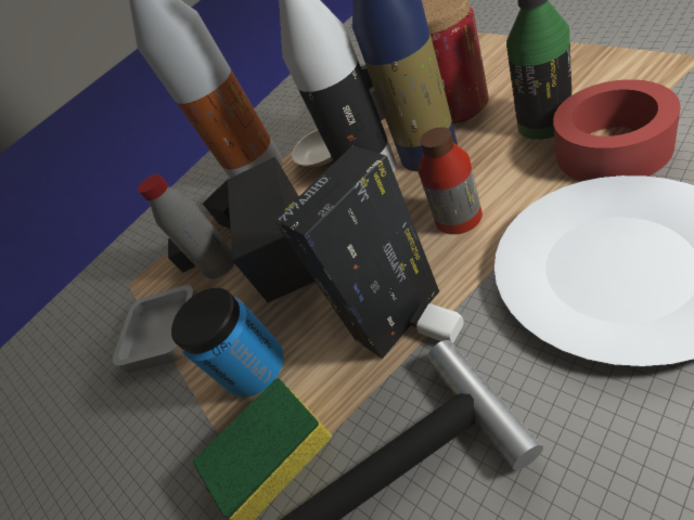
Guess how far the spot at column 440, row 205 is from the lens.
~48.7 centimeters
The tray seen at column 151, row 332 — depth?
~59.2 centimeters
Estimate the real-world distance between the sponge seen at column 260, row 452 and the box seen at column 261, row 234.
~22.1 centimeters
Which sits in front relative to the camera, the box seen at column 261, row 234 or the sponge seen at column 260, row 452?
the sponge
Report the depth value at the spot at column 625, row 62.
~59.6 centimeters
